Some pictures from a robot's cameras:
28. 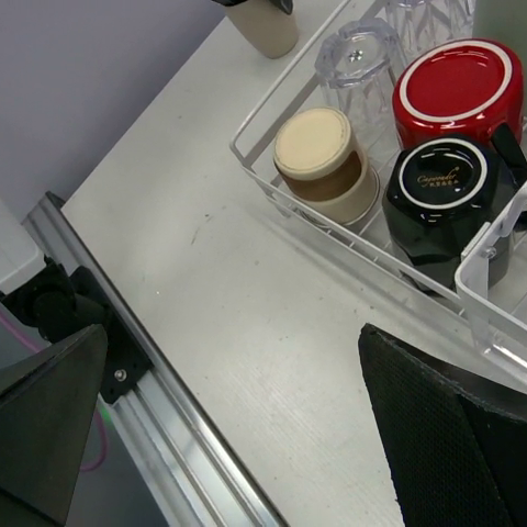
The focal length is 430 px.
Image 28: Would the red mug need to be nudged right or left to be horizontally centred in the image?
left

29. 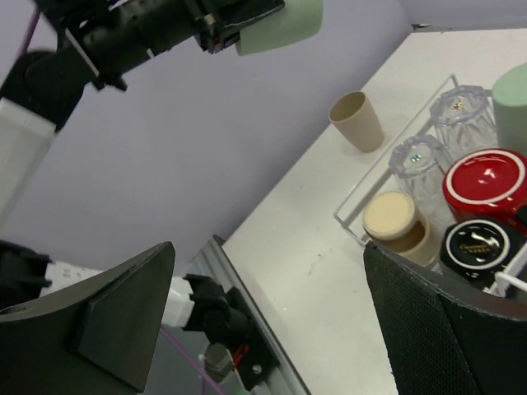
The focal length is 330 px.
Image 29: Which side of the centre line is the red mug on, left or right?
right

